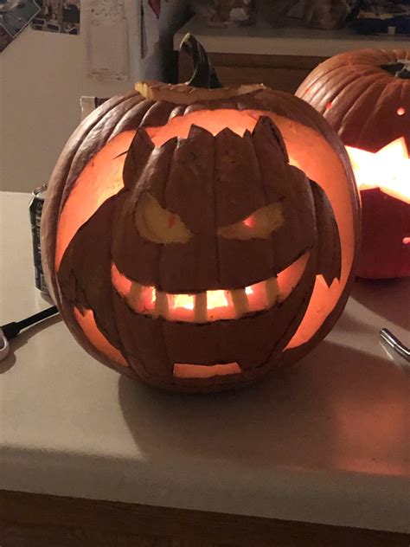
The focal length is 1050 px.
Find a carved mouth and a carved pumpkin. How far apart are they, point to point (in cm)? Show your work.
Carved mouth: at (209, 299), depth ≈ 108.1 cm
Carved pumpkin: at (200, 233), depth ≈ 103.7 cm
Gap across the image ≈ 6.7 cm
Depth gap = 108.1 − 103.7 = 4.4 cm
Total distance = √(gap across the image² + depth gap²) = √(6.7² + 4.4²) = 8.0 cm
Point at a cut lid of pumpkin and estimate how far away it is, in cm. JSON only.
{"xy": [192, 93], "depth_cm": 108.9}
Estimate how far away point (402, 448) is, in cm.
105.8
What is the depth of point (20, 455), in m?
1.056
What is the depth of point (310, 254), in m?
1.084
